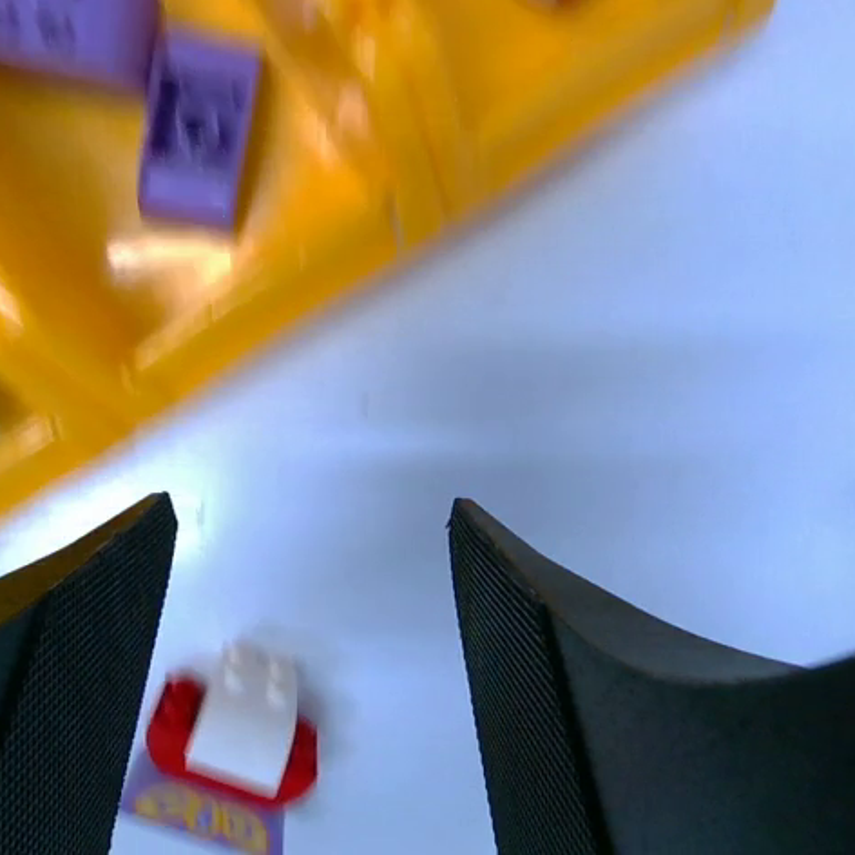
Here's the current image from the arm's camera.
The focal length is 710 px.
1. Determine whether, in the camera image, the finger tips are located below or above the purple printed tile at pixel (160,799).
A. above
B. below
A.
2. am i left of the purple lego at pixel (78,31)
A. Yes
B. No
B.
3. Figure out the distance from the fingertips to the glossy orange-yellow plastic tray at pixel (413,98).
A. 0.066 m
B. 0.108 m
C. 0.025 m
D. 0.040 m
B.
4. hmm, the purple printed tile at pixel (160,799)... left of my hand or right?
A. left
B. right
A.
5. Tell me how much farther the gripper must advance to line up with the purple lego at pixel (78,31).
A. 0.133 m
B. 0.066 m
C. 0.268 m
A.
